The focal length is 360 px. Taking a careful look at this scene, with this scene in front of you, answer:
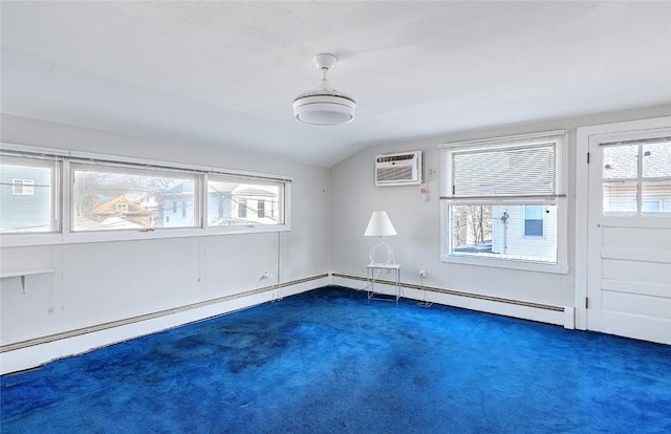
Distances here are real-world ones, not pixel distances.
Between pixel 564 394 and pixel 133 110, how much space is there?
4.05 metres

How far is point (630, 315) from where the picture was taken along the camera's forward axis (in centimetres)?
353

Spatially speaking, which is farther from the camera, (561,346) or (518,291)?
(518,291)

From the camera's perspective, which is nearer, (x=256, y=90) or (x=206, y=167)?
(x=256, y=90)

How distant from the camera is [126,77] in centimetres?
261

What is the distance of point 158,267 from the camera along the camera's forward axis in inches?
148

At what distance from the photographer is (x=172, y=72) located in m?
2.54

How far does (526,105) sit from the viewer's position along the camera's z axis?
11.2ft

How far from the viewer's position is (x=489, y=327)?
3.82 m

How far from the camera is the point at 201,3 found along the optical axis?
1.70 meters

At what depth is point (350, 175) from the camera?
222 inches

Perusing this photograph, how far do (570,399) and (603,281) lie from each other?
1.83 meters

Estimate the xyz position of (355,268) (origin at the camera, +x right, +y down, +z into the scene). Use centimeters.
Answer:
(32, 82, 563)

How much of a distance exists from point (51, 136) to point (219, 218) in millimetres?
1838

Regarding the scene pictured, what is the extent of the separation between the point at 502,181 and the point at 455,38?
2652 mm

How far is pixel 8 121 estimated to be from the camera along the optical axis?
2826 mm

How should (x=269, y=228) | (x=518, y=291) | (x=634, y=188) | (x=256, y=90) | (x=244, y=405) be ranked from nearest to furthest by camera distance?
(x=244, y=405)
(x=256, y=90)
(x=634, y=188)
(x=518, y=291)
(x=269, y=228)

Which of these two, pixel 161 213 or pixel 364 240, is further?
pixel 364 240

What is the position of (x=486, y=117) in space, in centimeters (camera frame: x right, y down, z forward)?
(163, -107, 386)

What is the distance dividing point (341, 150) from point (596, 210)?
3200 millimetres

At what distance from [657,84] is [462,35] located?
2.01 metres

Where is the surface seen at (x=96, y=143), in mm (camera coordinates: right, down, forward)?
(-2218, -687, 3328)

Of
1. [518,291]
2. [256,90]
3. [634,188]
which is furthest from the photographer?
[518,291]
